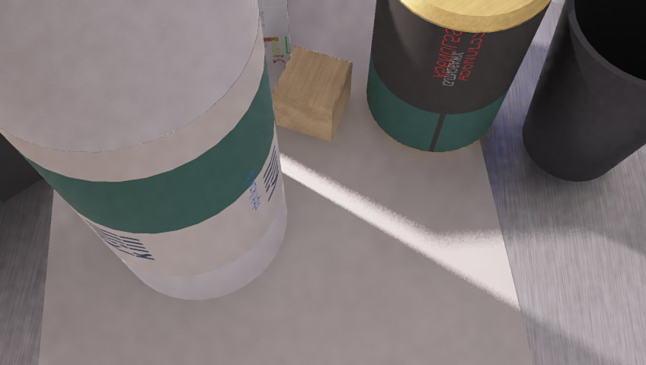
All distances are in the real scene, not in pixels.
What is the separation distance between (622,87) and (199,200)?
16.7 cm

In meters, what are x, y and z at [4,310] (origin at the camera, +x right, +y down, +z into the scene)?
(-0.155, 0.063, 0.304)

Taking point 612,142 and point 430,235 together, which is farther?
point 430,235

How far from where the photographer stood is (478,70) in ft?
0.878

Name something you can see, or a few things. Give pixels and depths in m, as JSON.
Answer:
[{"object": "cube", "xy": [312, 93], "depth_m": 0.318}]

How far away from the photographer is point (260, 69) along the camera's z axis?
19.5 cm

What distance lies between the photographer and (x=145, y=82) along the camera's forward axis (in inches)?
5.75

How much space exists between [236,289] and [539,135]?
0.562ft

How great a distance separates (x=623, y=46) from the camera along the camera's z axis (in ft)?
1.019

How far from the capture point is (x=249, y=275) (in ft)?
0.988

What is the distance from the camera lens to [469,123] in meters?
0.311

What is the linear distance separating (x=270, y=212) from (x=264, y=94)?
0.075 m

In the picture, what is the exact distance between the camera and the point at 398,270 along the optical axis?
312mm

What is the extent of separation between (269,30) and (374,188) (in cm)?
10.3

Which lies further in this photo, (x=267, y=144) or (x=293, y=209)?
(x=293, y=209)

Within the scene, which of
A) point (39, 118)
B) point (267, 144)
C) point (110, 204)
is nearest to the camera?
point (39, 118)

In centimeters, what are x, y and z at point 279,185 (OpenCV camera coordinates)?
(-1.9, 0.1, 27.6)

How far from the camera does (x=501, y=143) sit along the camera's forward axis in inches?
13.52
